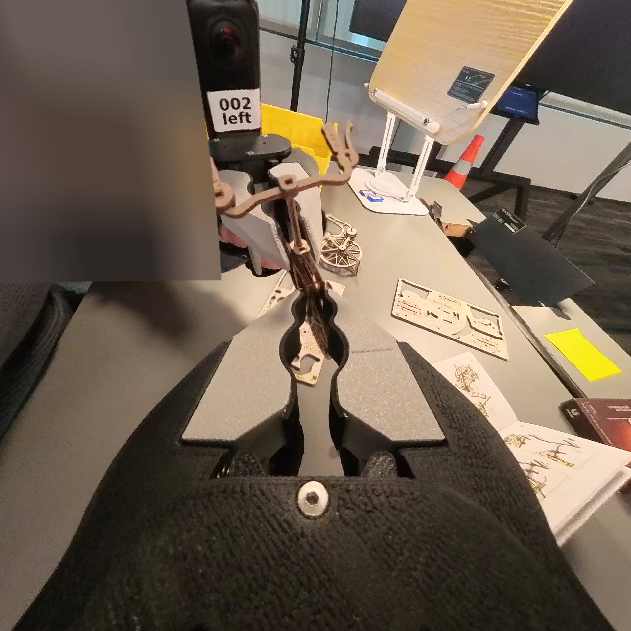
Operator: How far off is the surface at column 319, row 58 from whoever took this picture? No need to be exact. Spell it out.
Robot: Two thousand one hundred ninety-two millimetres.
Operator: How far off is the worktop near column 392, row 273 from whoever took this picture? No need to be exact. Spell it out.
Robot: Four hundred thirty-seven millimetres.
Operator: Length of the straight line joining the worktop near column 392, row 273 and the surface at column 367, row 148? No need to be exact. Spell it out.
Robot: Two thousand eight hundred twenty-three millimetres.
